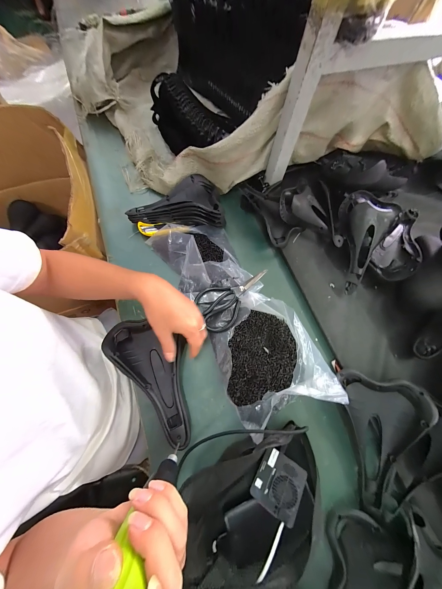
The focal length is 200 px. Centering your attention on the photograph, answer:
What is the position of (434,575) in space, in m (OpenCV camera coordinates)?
(0.337, 0.444, 0.317)

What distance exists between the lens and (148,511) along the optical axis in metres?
0.174

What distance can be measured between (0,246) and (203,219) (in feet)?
1.237

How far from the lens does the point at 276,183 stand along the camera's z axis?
2.002 feet

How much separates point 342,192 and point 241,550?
78.3 centimetres

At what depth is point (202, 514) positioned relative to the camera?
1.146 feet

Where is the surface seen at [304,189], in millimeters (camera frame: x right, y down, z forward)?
(226, -285, 547)

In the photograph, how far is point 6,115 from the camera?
2.134 feet

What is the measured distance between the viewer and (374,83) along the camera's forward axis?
1.541 ft

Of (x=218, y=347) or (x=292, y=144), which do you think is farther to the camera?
(x=292, y=144)

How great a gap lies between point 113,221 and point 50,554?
2.068ft

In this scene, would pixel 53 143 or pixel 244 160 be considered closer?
pixel 244 160

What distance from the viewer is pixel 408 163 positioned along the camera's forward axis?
26.51 inches

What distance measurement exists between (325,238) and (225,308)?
35.0 centimetres

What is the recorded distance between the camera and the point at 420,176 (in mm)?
696

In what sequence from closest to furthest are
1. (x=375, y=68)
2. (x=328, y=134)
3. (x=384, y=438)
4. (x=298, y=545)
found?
(x=298, y=545)
(x=384, y=438)
(x=375, y=68)
(x=328, y=134)

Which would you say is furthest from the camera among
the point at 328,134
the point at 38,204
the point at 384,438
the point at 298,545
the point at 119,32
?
the point at 38,204

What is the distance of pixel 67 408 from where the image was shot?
0.328m

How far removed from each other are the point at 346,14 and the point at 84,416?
2.662 ft

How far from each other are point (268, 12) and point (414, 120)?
525 millimetres

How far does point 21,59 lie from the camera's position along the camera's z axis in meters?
1.578

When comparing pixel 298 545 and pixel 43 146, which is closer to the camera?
pixel 298 545

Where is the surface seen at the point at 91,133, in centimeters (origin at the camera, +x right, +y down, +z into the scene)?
(-45.3, -56.3, 70.3)
